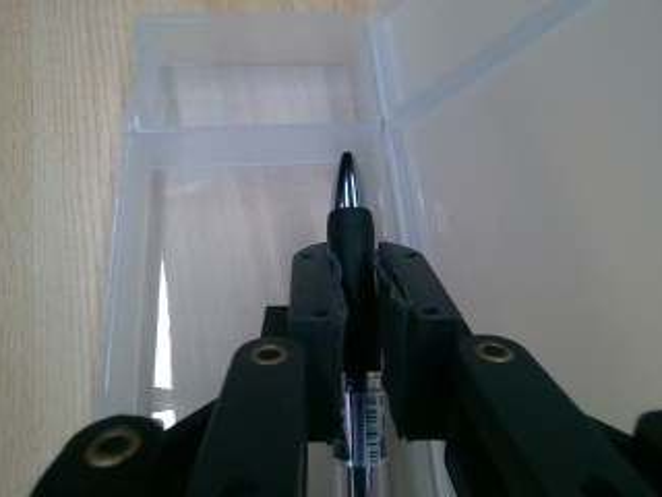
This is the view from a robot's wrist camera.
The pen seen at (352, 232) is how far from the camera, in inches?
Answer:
about 4 inches
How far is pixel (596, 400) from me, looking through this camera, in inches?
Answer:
about 5 inches
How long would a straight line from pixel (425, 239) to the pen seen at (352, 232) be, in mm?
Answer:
about 48 millimetres
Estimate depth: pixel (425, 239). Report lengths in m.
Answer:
about 0.14 metres
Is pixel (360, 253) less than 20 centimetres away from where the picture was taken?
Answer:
yes
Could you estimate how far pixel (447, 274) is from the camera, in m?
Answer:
about 0.13 metres
